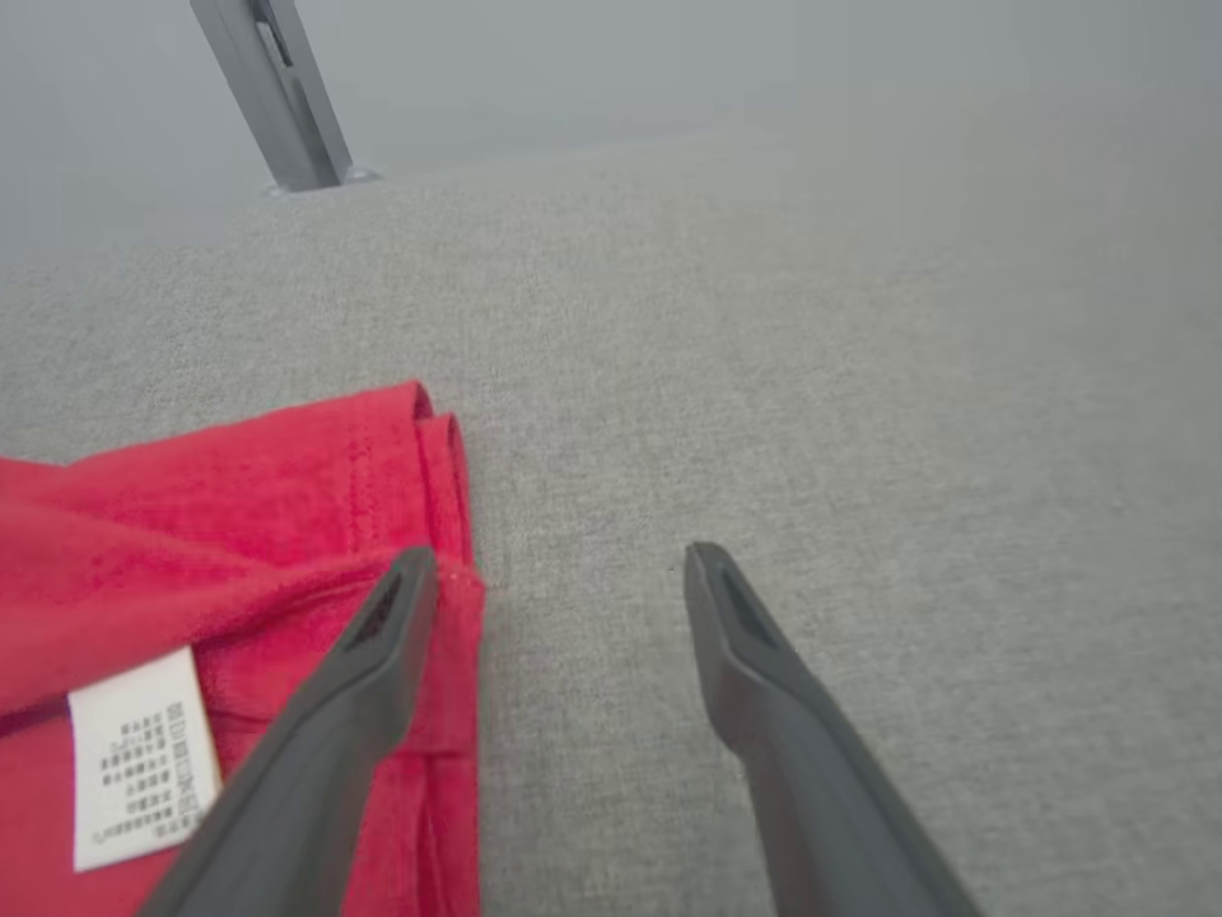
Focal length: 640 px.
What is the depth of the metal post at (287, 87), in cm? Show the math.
Actual span ≈ 7.4 cm
Endpoints: (239, 108), (320, 73)
Apparent span = √((320 − 239)² + (108 − 73)²) = 88 px
Distance = focal length × actual span / apparent span = 640 × 7.4 / 88 = 53.8 cm
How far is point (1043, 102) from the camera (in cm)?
27.3
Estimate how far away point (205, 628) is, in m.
0.111
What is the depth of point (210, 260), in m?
0.250
